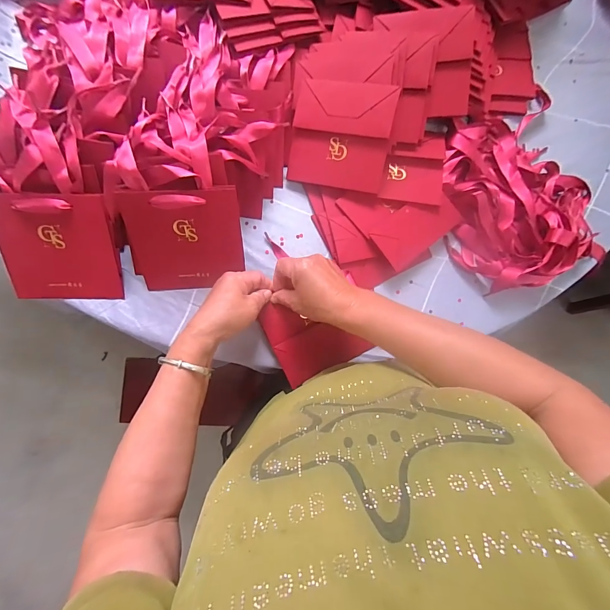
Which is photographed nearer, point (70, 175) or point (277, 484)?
point (277, 484)

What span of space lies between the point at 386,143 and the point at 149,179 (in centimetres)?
31.4

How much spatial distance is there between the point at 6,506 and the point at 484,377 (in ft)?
5.925

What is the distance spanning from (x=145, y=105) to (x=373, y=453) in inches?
19.53

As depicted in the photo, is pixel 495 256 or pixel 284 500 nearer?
pixel 284 500

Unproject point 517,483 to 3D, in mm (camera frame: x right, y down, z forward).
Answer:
(115, 97, 172)

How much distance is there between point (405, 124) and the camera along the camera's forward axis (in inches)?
18.50

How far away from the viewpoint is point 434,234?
1.591ft

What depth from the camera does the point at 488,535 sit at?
157 mm

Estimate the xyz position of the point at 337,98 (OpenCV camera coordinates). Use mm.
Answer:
(46, -293, 451)

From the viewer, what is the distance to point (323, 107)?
0.455 metres

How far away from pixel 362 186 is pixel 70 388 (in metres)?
1.535

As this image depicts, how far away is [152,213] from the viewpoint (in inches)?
15.34

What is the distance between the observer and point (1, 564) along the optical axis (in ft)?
4.012

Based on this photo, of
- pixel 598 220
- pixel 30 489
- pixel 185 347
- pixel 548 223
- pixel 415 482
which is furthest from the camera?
pixel 30 489

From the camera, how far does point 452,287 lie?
0.489 meters

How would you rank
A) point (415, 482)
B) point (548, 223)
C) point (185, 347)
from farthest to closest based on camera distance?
point (548, 223), point (185, 347), point (415, 482)

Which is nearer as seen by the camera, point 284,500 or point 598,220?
point 284,500

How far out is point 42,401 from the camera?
133.6cm

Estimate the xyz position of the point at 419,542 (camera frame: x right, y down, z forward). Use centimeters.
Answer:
(5.9, 12.2, 16.3)

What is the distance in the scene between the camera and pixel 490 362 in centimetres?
29.4

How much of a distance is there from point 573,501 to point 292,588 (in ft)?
0.495

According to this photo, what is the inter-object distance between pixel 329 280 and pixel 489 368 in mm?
178
